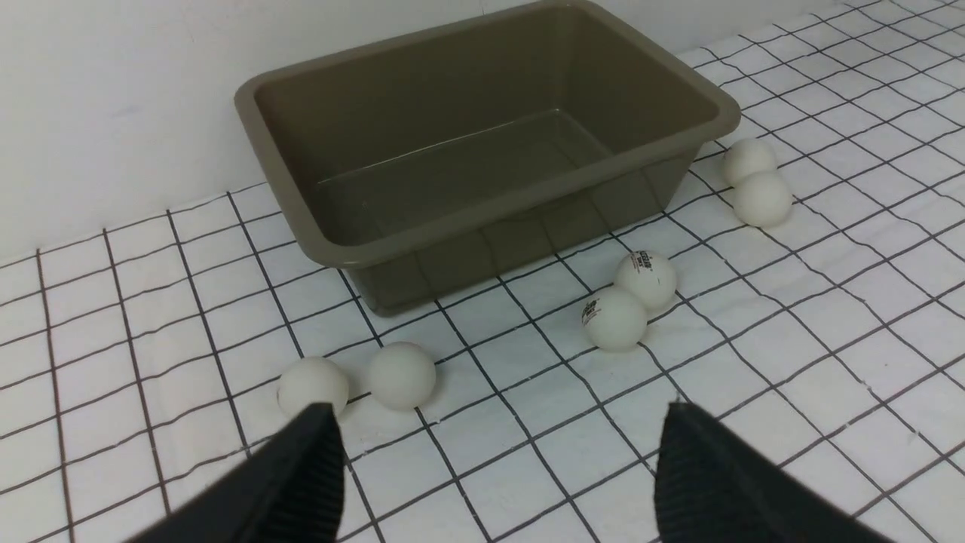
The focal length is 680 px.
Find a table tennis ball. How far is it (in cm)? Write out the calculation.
Pixel: (614, 311)
Edge pixels: (591, 297), (636, 342)
Span in the image = √((636 − 591)² + (342 − 297)²) = 64 px
Physical span ≈ 3.8 cm
Distance from the camera = focal length × physical span / span in the image = 680 × 3.8 / 64 = 40.4 cm
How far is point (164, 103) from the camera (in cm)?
48.5
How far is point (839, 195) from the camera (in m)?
0.523
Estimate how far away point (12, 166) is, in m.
0.464
